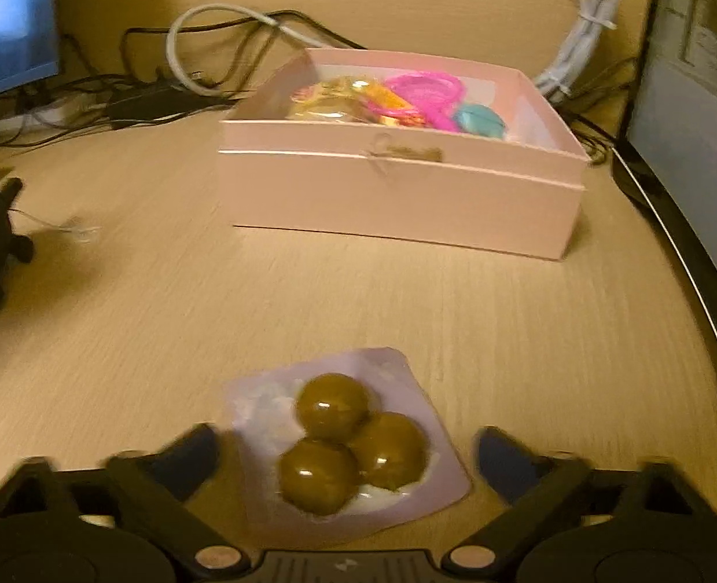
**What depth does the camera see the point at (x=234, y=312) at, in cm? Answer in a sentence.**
The camera is separated from the point at (x=234, y=312) by 20 centimeters.

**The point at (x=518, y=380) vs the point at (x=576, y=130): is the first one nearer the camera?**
yes

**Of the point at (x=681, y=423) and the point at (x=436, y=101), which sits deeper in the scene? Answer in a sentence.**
In terms of distance to the camera, between the point at (x=681, y=423) and the point at (x=436, y=101) the larger belongs to the point at (x=436, y=101).

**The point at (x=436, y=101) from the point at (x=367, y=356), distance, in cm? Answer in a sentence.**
distance from the point at (x=436, y=101) to the point at (x=367, y=356) is roughly 22 centimeters

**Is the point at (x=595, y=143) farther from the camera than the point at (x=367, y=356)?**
yes

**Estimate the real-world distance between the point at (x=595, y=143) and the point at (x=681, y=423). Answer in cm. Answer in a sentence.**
The real-world distance between the point at (x=595, y=143) and the point at (x=681, y=423) is approximately 31 centimeters.

